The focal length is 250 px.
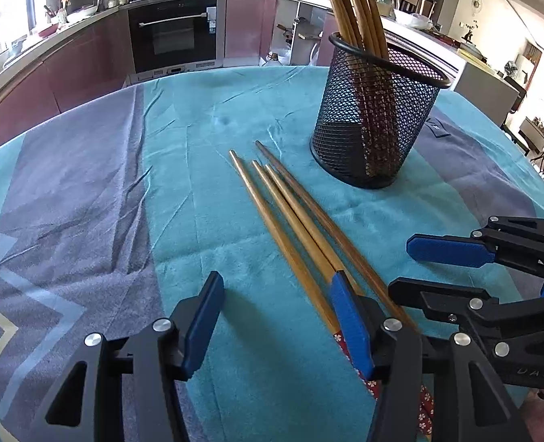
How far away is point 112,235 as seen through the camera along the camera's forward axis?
13.0 cm

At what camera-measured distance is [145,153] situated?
174mm

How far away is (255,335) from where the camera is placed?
0.110 metres

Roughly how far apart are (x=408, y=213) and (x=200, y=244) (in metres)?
0.145

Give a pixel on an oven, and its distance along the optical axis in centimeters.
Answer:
(174, 35), 152.2 centimeters

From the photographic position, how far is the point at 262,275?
12.9 cm

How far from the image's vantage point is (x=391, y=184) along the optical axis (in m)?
0.181

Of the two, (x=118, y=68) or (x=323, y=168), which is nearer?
(x=323, y=168)

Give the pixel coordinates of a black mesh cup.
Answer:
[376,116]

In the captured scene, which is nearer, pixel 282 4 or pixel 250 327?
pixel 250 327

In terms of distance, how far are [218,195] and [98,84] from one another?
1.552 metres

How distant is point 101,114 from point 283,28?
186.1 centimetres

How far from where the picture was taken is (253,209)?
6.06 inches

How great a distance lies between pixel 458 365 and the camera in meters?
0.047

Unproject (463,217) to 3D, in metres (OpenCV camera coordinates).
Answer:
(0.165, -0.002, 0.168)

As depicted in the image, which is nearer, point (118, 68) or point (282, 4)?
point (282, 4)

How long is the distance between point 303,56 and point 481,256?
5.685 ft

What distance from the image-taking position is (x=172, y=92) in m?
0.223

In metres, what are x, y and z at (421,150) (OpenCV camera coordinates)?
(0.156, -0.072, 0.217)
